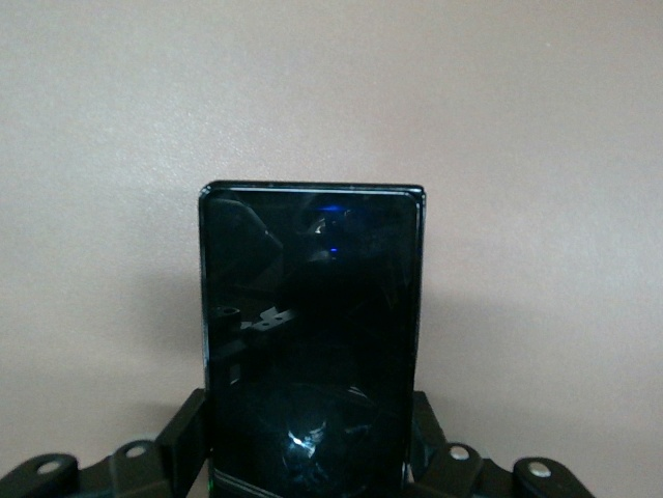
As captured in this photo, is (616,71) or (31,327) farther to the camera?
(616,71)

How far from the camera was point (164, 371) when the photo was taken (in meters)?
0.162

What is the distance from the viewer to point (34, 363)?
0.511ft

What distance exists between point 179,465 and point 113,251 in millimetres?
84

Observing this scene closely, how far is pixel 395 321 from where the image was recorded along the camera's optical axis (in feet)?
0.405

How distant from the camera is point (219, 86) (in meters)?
0.159

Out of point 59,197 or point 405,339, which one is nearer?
point 405,339

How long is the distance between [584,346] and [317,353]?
0.138 meters

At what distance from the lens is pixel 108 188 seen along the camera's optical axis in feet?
0.511

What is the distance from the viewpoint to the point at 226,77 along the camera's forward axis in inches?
6.28

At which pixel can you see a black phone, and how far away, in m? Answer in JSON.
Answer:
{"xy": [311, 341], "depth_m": 0.126}

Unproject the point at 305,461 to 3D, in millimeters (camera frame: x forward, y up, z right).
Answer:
(133, -69, -10)

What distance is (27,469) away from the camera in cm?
10.0

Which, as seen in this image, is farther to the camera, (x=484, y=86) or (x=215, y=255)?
(x=484, y=86)

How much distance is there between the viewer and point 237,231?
12.2cm

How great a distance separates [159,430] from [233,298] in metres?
0.080

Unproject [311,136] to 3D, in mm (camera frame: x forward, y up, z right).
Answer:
(165, 48, -10)
